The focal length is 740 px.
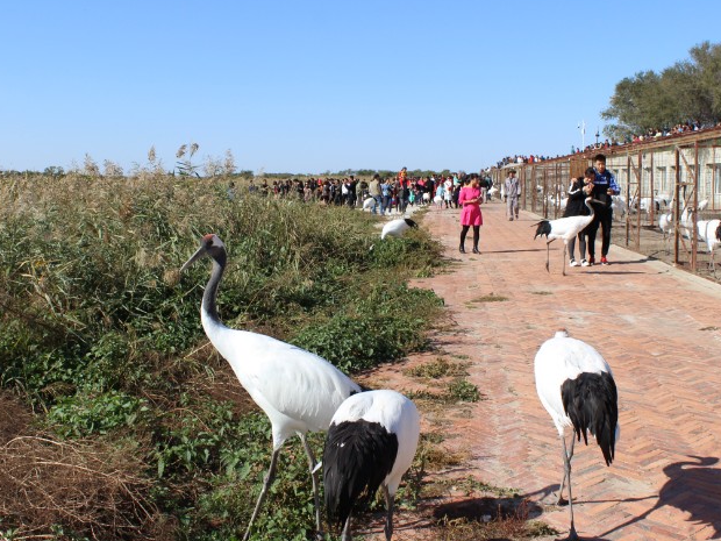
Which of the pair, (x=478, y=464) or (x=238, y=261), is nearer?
(x=478, y=464)

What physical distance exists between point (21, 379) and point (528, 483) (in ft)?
13.8

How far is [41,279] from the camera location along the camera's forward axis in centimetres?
720

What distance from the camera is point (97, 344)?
22.4 ft

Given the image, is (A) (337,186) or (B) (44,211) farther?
(A) (337,186)

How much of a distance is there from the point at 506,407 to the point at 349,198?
2410 centimetres

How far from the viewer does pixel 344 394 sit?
4501 mm

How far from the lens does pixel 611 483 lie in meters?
4.88

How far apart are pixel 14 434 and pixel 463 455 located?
3092 millimetres

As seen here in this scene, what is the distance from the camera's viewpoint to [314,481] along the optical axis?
4.59 meters

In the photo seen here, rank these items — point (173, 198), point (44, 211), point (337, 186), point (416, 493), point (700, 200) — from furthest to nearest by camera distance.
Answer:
point (337, 186) → point (700, 200) → point (173, 198) → point (44, 211) → point (416, 493)

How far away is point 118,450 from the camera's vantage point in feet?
15.1

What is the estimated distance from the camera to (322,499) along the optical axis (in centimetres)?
482

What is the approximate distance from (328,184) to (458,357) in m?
23.2

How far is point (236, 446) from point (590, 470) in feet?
8.14

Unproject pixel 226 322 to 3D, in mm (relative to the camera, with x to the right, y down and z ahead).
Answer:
(-1531, 596, 8444)

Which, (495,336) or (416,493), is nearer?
(416,493)

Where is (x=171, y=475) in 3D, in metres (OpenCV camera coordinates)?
(-1.24, 1.34, 4.88)

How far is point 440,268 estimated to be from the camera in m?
14.2

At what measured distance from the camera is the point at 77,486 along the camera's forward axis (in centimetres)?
416

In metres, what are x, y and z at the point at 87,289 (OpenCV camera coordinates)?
(-2.84, 0.19, 7.70)

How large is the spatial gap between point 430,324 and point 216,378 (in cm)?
342

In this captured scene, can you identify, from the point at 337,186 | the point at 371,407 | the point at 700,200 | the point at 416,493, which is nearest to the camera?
the point at 371,407
